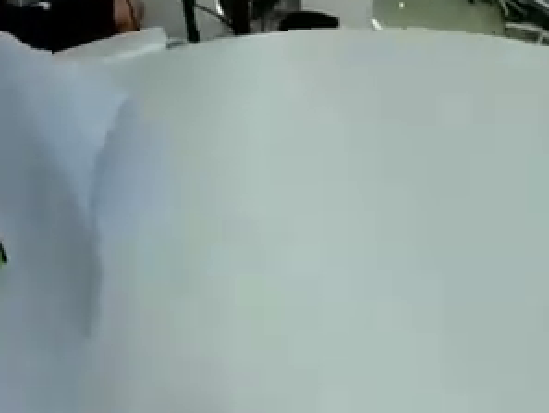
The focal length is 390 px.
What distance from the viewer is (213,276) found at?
0.272m

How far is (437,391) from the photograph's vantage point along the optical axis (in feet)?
0.701

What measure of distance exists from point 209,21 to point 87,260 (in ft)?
5.388

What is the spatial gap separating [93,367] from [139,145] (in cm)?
22.4

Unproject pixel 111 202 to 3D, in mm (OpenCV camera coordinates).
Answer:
(-141, -6, 322)

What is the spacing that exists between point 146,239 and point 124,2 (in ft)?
4.128

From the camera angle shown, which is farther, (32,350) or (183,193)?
(183,193)

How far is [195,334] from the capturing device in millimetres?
243

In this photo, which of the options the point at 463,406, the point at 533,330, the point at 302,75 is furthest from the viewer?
the point at 302,75

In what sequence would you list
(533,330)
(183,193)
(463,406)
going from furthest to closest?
(183,193), (533,330), (463,406)

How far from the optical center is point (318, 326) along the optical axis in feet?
0.804

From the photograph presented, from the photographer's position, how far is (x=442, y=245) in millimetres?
285

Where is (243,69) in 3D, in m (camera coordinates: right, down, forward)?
(-0.032, -0.167, 0.453)

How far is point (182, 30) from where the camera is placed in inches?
61.03

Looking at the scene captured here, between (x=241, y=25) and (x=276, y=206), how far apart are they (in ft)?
1.962

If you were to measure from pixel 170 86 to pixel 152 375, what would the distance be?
0.335m

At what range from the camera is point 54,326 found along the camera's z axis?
9.64 inches

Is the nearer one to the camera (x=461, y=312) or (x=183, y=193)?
(x=461, y=312)

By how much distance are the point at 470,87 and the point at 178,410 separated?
0.470 metres

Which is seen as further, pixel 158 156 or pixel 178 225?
pixel 158 156

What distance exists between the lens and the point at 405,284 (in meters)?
0.264

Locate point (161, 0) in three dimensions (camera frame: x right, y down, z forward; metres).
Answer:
(-0.411, -0.863, 1.399)

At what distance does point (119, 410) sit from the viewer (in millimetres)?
207
